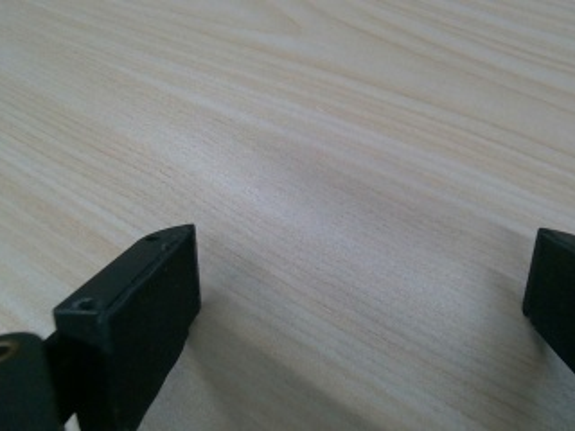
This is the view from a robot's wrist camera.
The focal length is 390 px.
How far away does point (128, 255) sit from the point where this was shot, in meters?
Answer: Somewhere near 0.076 meters.
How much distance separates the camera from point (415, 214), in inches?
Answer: About 4.4 inches.
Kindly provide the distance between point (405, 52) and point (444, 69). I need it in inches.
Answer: Just about 0.6 inches.
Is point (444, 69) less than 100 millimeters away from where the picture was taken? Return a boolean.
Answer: False
